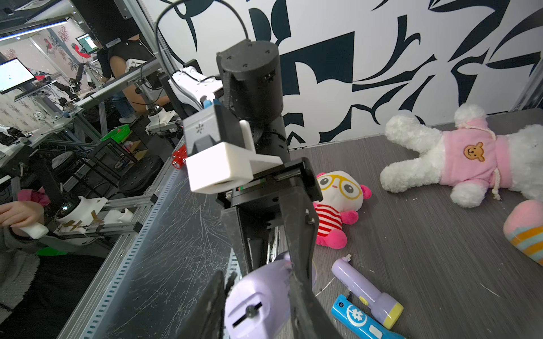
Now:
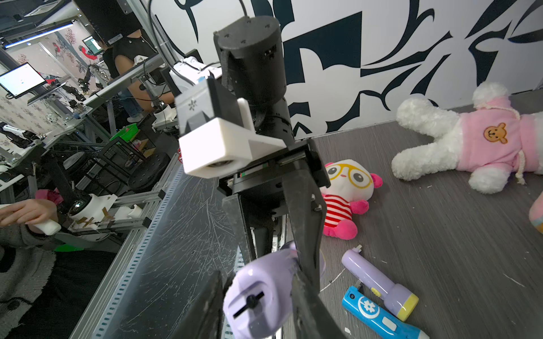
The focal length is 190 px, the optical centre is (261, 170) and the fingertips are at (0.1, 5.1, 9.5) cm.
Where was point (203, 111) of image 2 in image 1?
[209, 135]
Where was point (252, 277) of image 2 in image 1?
[251, 289]
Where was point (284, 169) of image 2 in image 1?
[280, 184]
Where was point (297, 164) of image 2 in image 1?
[293, 181]
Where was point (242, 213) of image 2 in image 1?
[240, 226]
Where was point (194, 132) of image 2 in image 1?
[200, 153]
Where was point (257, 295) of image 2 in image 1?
[256, 305]
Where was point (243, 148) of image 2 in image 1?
[245, 168]
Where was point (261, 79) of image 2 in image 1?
[260, 99]
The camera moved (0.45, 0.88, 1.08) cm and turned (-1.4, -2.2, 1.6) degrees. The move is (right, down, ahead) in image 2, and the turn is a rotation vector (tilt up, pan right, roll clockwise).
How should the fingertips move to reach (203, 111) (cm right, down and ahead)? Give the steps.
In image 1: (209, 135)
Lens distortion: small, but non-square pixels can throw off triangulation
Estimated depth: about 10.8 cm
Right of the camera: about -3.3 cm
Down from the camera: about -3.1 cm
From the fingertips = (right, down, depth) - fingertips = (-3.3, -3.1, 10.8) - (0.1, 5.1, 9.5) = (-3.4, -8.2, 1.3) cm
If I closed now, would that point be between the fingertips? no
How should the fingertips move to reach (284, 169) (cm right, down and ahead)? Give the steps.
In image 1: (280, 184)
Lens distortion: small, but non-square pixels can throw off triangulation
Estimated depth: about 16.0 cm
Right of the camera = (x - centre x) * depth / focal length = (284 - 261) * 16.0 / 190 = 1.9 cm
Down from the camera = (y - centre y) * depth / focal length = (169 - 170) * 16.0 / 190 = -0.1 cm
From the fingertips = (right, down, depth) - fingertips = (1.9, -0.1, 16.0) - (0.1, 5.1, 9.5) = (1.8, -5.2, 6.5) cm
If I closed now, would that point be between the fingertips? no
